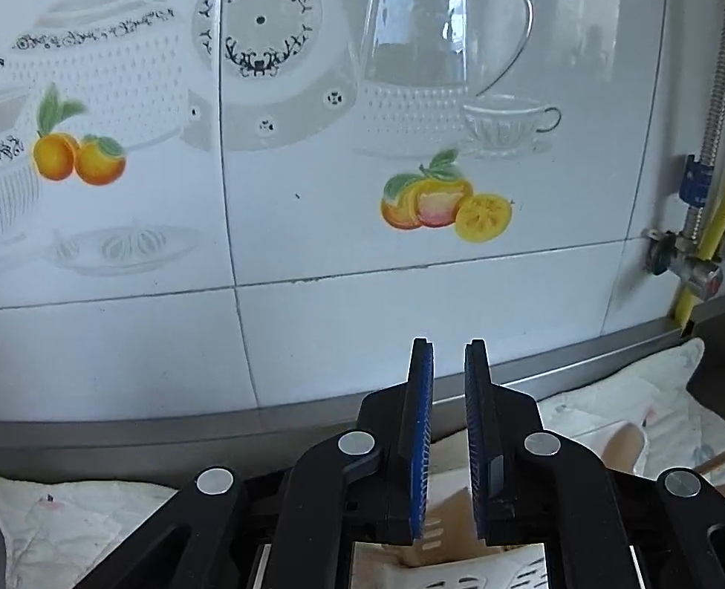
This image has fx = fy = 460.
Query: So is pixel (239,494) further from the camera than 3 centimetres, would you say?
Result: Yep
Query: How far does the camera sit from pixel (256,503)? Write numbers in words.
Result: Eight centimetres
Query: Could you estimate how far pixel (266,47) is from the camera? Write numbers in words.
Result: Twenty-two centimetres
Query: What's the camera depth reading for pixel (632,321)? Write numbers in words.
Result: Forty-two centimetres
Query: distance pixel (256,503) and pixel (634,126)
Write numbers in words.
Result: Thirty-seven centimetres
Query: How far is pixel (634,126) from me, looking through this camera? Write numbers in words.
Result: Thirty centimetres
